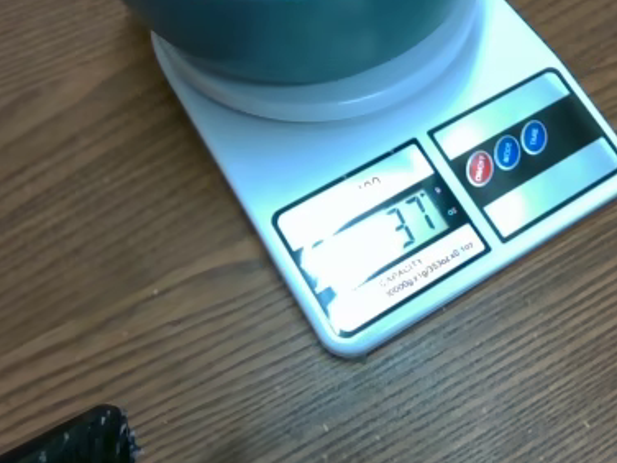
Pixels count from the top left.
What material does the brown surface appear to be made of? The brown surface appears to be made of wood.
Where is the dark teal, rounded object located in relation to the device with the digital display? On top of the device.
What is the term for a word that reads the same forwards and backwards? Such a word is called a palindrome.
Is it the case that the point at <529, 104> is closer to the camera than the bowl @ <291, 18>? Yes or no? No
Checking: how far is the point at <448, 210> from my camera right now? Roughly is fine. The camera sees the point at <448, 210> at a depth of 21 cm.
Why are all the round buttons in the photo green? They are not green; one is red and two are blue.
